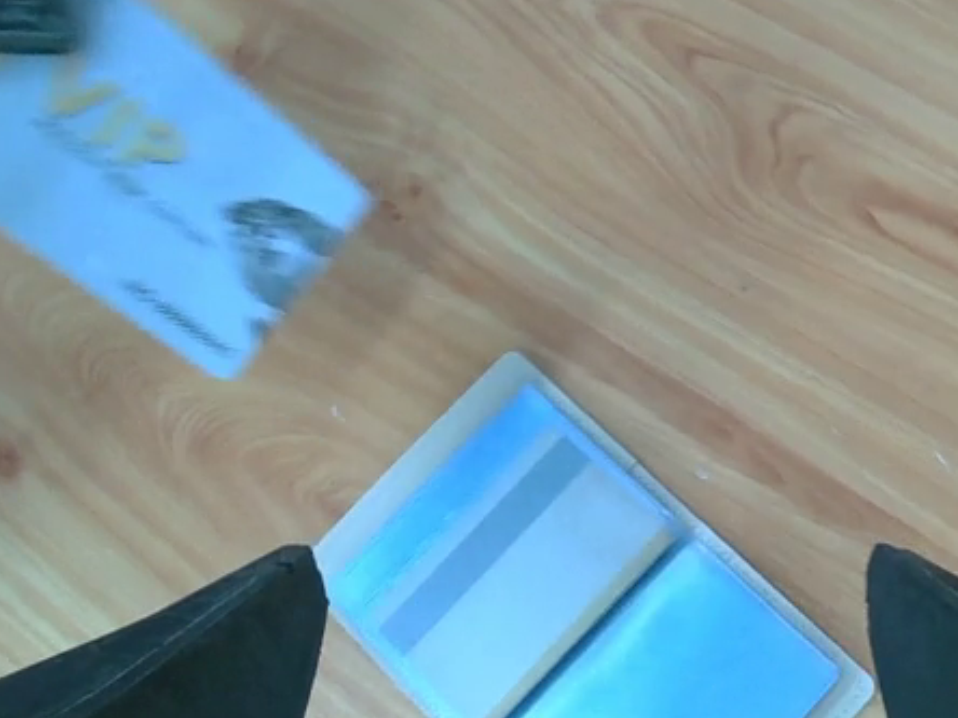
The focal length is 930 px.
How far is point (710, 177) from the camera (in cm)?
31.9
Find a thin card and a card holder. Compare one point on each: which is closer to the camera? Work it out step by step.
Thin card: at (111, 149), depth ≈ 18.6 cm
Card holder: at (594, 645), depth ≈ 28.5 cm
Depths: 18.6 < 28.5
Closer: thin card
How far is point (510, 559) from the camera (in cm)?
29.3
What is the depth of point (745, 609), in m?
0.281
